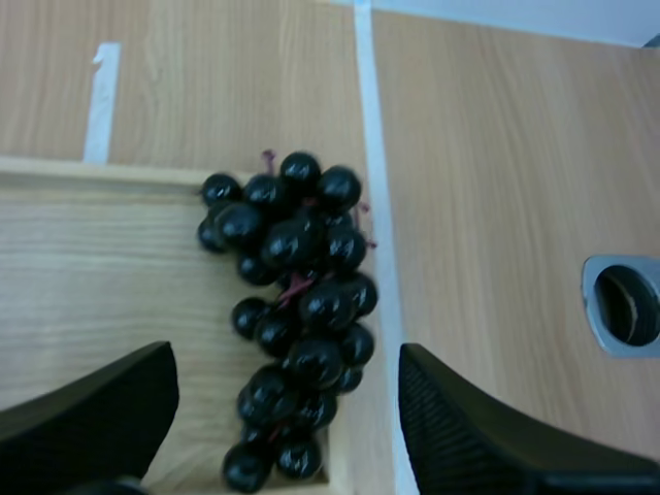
- What distance separates point x=451, y=44 from the camera?
A) 302 mm B) 214 mm
- A
- Camera distance of point x=432, y=68?
A) 545 mm B) 156 mm C) 292 mm
- C
- How far into the scene is point x=66, y=189, counting from the camera?
A) 203 mm B) 439 mm
- A
- Judging by depth only, is point x=215, y=442 nearer to the viewer than point x=376, y=63?
A) Yes B) No
- A
- How far off is point x=180, y=408 from whoever took this picture?
A) 872 mm B) 90 mm C) 191 mm D) 408 mm
- C
- I'd like the distance from the camera to point x=43, y=170.
A) 99 mm B) 26 mm C) 195 mm D) 50 mm
- C
